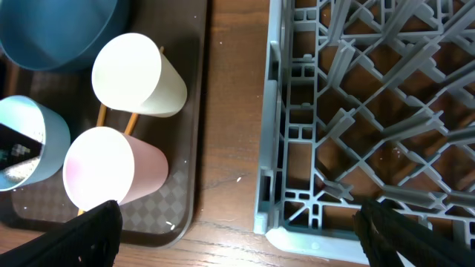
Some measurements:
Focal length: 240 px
If the gripper were to line up with the cup at (116, 166), would it shift left or right?

Left

Robot, how far forward along the gripper's pointing direction is the cup at (116, 166) from your fingertips in centimetres?

Roughly 10.9 centimeters

I need to know whether the brown serving tray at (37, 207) is less than 70 centimeters from the hand's fingertips.

Yes

